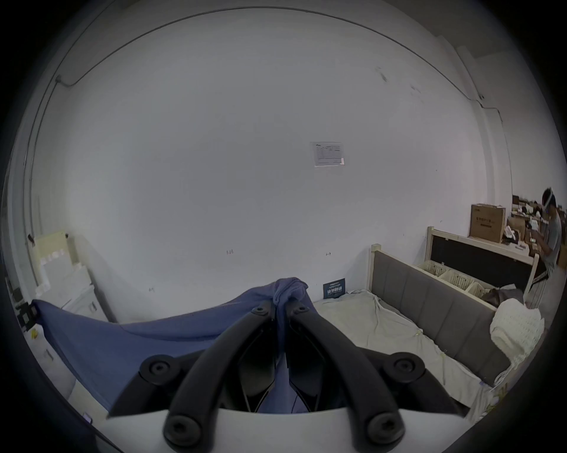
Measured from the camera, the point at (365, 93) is 923 mm away.
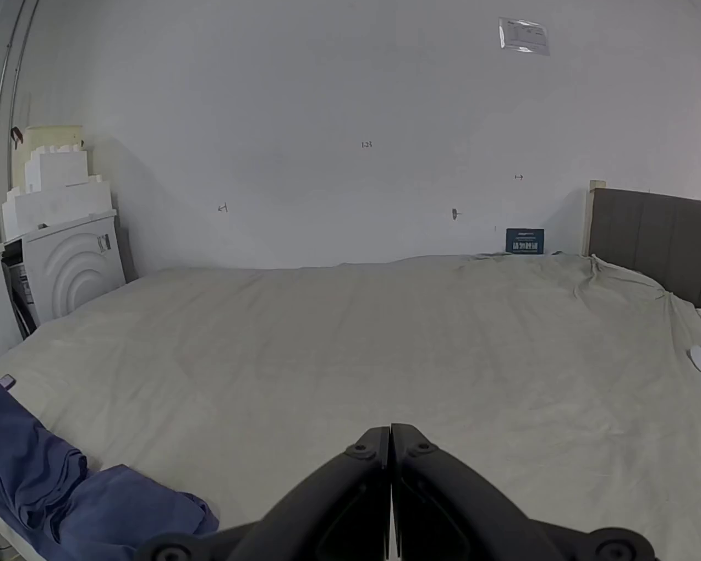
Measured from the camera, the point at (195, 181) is 1281 mm away.
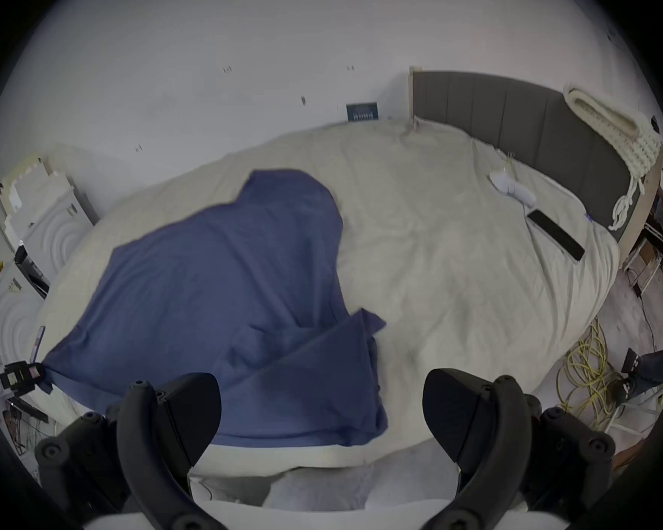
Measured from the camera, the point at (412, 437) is 145 mm away.
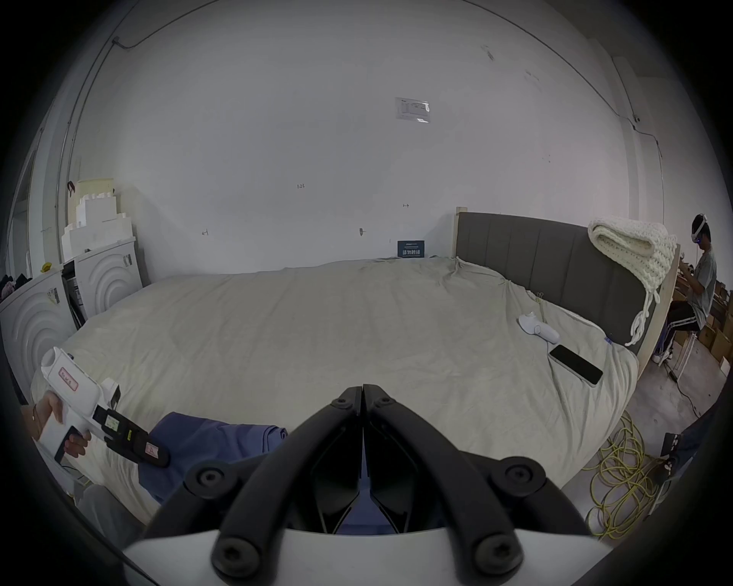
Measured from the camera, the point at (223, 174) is 973 mm away.
